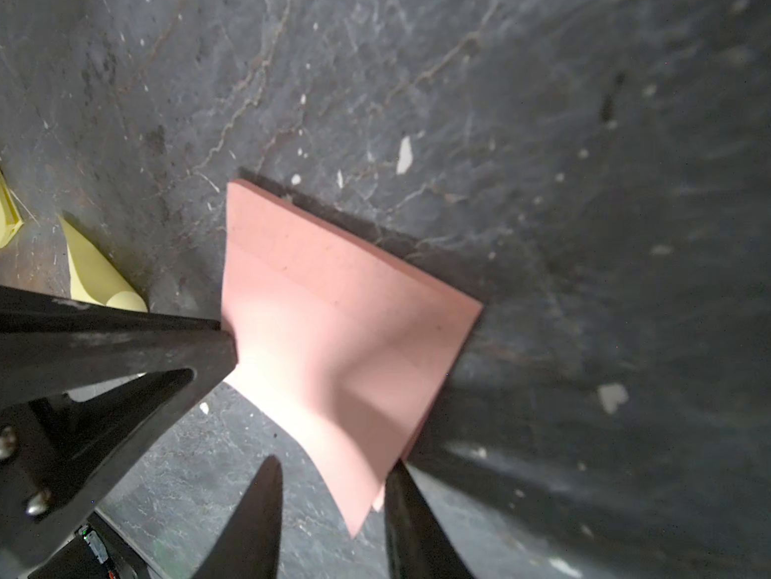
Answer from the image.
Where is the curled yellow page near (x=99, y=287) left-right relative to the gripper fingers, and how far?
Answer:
left by 0.114 m
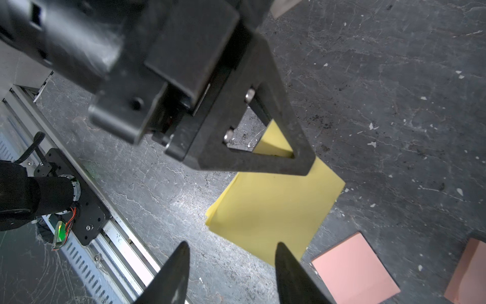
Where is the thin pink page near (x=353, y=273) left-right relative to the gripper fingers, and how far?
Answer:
right by 0.162 m
